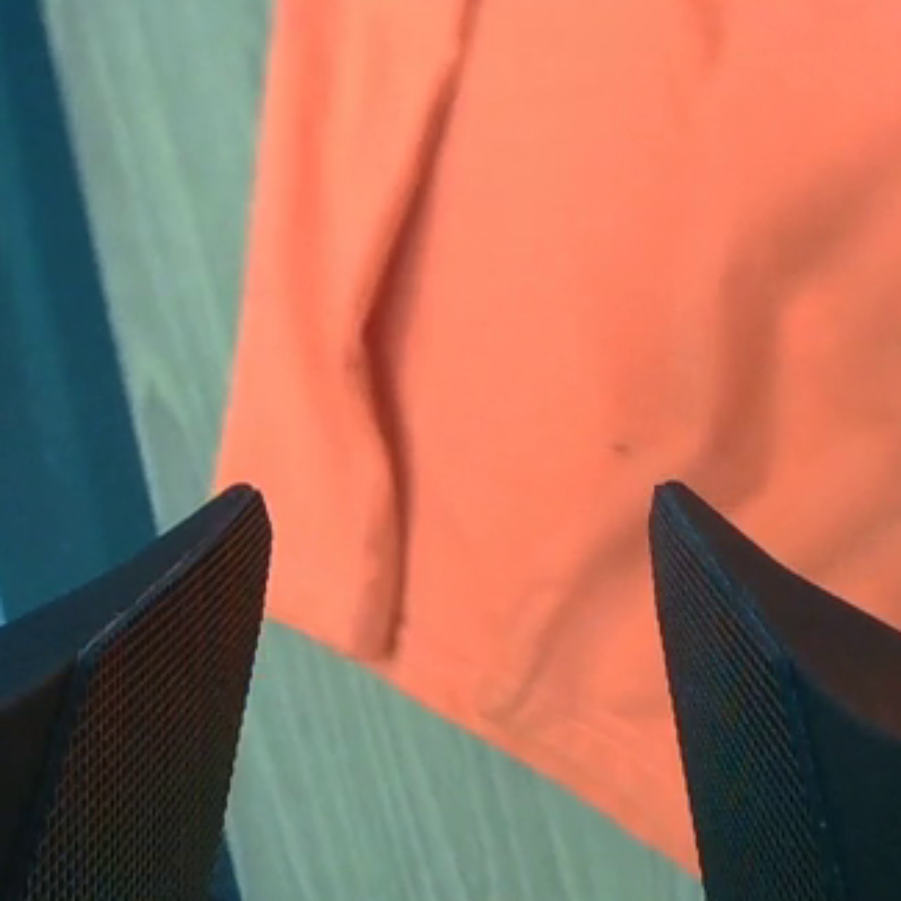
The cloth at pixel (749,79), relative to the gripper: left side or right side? right
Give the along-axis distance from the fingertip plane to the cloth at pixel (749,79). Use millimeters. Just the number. 120
